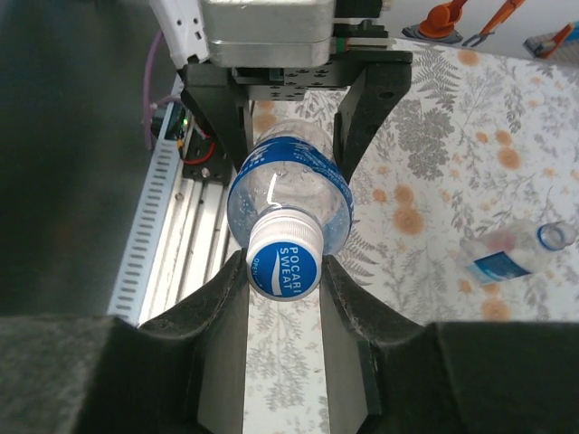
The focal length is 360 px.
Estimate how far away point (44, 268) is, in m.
0.457
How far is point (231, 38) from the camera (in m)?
0.114
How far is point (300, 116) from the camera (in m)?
0.579
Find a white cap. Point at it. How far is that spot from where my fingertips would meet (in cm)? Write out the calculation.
Where the fingertips would meet: at (287, 261), depth ~ 14.9 cm
White cap: at (286, 239), depth ~ 13.0 cm
Ahead = object depth - fingertip depth = 13.0 - 14.9 = -1.9 cm
Right of the fingertips ~ 0.0 cm
Down from the fingertips ~ -1.1 cm
Distance = sqrt(ahead**2 + right**2 + down**2) = sqrt((-1.9)**2 + 0.0**2 + (-1.1)**2) = 2.2 cm
